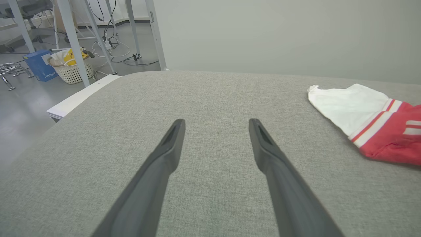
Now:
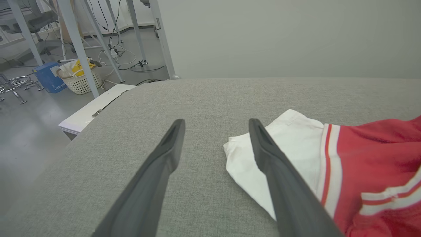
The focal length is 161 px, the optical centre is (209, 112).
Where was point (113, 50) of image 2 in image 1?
[107, 42]
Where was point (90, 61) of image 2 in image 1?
[83, 51]
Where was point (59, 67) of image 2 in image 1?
[51, 56]
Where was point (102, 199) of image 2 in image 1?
[83, 167]
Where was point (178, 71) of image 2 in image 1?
[170, 65]
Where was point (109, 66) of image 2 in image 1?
[102, 57]
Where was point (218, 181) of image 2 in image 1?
[190, 155]
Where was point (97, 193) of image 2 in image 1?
[79, 162]
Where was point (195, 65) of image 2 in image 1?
[186, 60]
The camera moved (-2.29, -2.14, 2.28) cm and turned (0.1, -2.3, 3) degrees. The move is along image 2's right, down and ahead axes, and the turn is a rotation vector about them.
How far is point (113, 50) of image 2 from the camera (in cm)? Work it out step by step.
In image 1: (107, 42)
Lens distortion: small
With the camera's turn undone = (107, 42) rotated by (-0.1, 2.3, -3) degrees = (113, 49)
Disparity in y = 49 − 50 = -1 px, too small to triangulate
Depth ≈ 175.9 cm
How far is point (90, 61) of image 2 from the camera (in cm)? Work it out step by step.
In image 1: (83, 51)
Lens distortion: too large to triangulate
Depth ≈ 115.4 cm
